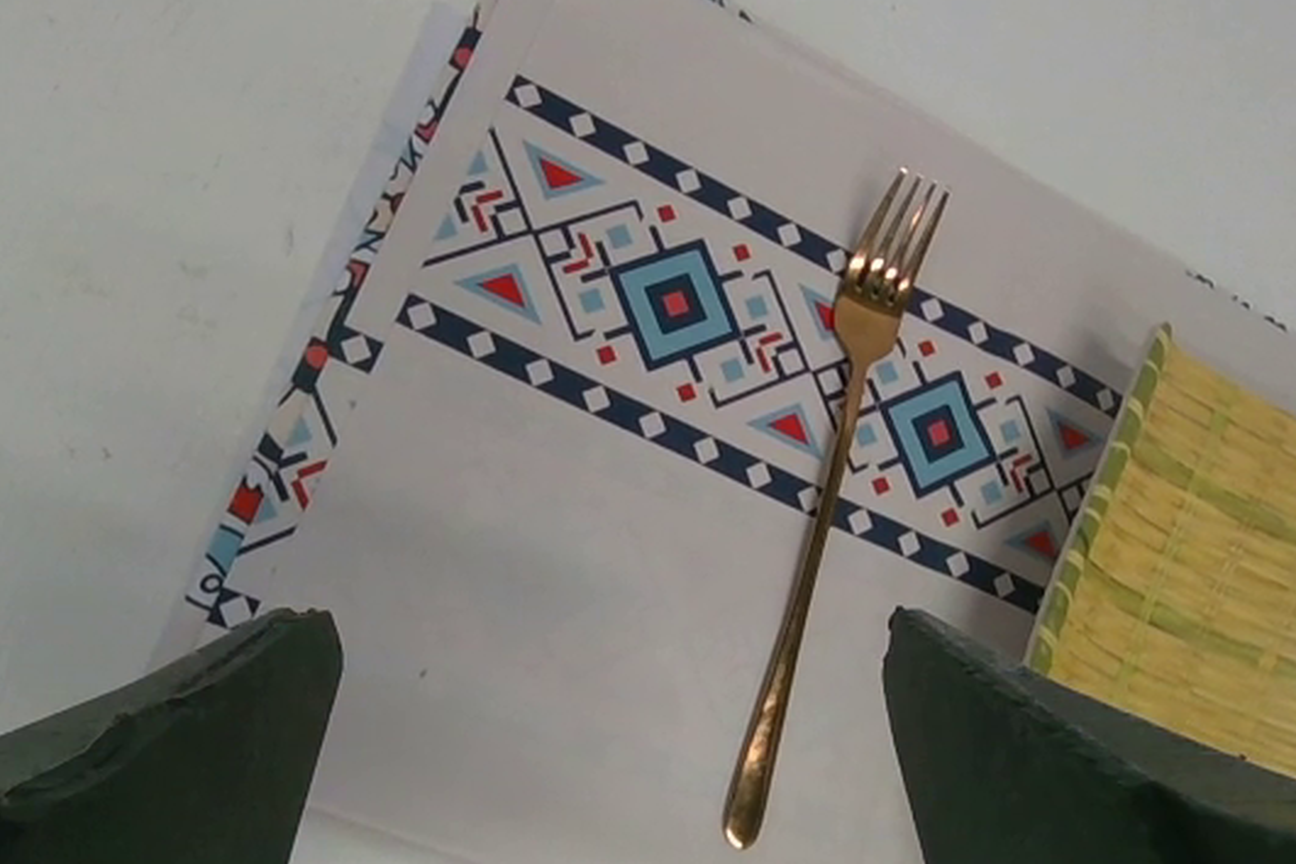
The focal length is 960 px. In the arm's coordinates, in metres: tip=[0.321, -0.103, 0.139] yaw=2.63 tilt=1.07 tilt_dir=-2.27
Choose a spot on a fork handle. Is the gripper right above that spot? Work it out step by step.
Fork handle: at (755, 770)
Spot straight below the gripper: (467, 652)
Error right in the picture ≈ 0.085 m
Error up in the picture ≈ -0.034 m
Picture right, in the arm's axes = (cos(yaw), sin(yaw)) = (cos(2.63), sin(2.63)) = (-0.872, 0.490)
Picture up, in the arm's axes = (-sin(yaw), cos(yaw)) = (-0.490, -0.872)
Move = error right × picture right + error up × picture up = 0.085 × (-0.872, 0.490) + (-0.034) × (-0.490, -0.872) = (-0.057, 0.071) m
Goal = tip + move = (0.321, -0.103) + (-0.057, 0.071) = (0.264, -0.032) m
Length of the move = √((-0.057)² + 0.071²) = 0.091 m
Lined up (within 0.02 m)? 0.091 ≥ 0.02, so no
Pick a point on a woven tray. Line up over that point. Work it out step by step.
Woven tray: at (1211, 606)
Spot straight below the gripper: (467, 652)
Error right in the picture ≈ 0.246 m
Error up in the picture ≈ 0.018 m
Picture right, in the arm's axes = (cos(yaw), sin(yaw)) = (cos(2.63), sin(2.63)) = (-0.872, 0.490)
Picture up, in the arm's axes = (-sin(yaw), cos(yaw)) = (-0.490, -0.872)
Move = error right × picture right + error up × picture up = 0.246 × (-0.872, 0.490) + 0.018 × (-0.490, -0.872) = (-0.223, 0.105) m
Goal = tip + move = (0.321, -0.103) + (-0.223, 0.105) = (0.098, 0.002) m
Length of the move = √((-0.223)² + 0.105²) = 0.246 m
Already lined up (within 0.02 m)? 0.246 ≥ 0.02, so no
